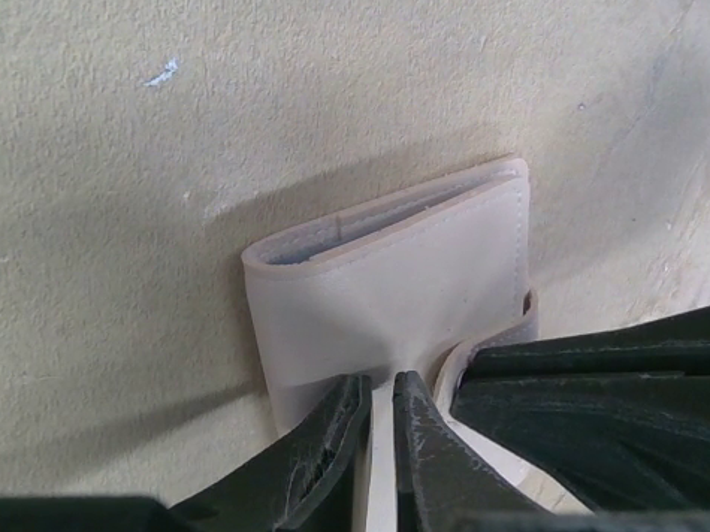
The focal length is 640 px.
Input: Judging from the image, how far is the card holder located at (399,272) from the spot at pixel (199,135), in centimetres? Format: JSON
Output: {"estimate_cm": 5.2}
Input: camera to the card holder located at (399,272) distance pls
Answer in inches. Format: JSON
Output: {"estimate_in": 5.7}
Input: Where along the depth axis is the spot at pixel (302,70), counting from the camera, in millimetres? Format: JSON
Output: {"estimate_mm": 130}
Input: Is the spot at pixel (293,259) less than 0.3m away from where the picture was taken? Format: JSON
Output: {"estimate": true}
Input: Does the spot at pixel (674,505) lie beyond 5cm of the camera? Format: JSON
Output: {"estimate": true}
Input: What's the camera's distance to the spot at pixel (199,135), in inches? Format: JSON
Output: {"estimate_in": 4.9}
